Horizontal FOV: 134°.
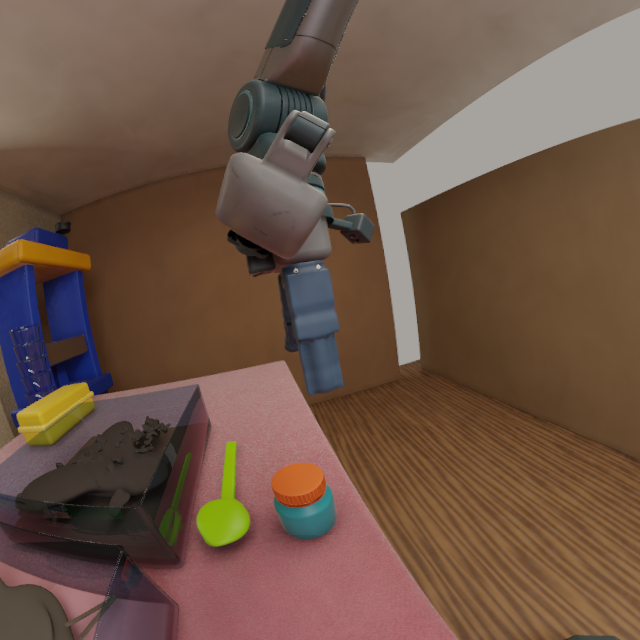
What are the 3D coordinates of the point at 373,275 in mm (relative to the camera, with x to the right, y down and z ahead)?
(498, -414, 2498)

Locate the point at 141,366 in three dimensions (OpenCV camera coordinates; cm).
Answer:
(-157.8, 41.1, 204.8)

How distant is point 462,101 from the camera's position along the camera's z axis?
4.399 ft

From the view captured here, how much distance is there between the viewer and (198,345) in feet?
7.116

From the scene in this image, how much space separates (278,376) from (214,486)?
638 millimetres

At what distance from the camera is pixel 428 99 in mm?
1366

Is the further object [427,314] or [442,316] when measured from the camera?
[427,314]

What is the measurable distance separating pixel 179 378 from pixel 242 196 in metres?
2.396

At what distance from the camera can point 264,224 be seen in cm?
15.6

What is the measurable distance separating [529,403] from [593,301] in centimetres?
86.3

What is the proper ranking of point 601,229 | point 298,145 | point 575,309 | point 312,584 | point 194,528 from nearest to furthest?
point 298,145, point 312,584, point 194,528, point 601,229, point 575,309

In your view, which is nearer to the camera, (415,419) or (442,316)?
(415,419)

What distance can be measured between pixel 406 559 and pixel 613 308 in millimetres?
1529

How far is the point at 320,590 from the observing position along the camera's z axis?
20.8cm

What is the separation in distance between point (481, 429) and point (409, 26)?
235.3 centimetres

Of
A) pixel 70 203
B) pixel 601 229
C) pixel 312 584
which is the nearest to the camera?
pixel 312 584

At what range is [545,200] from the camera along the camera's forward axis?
1.093 m

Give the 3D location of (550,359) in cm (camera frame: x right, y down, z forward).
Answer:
(144.0, 24.7, 127.7)

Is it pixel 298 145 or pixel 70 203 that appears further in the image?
pixel 70 203

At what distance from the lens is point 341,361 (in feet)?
8.197

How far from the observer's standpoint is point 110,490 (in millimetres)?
320

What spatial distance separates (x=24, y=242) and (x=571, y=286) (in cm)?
285.5

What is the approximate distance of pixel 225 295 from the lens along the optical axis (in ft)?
7.187
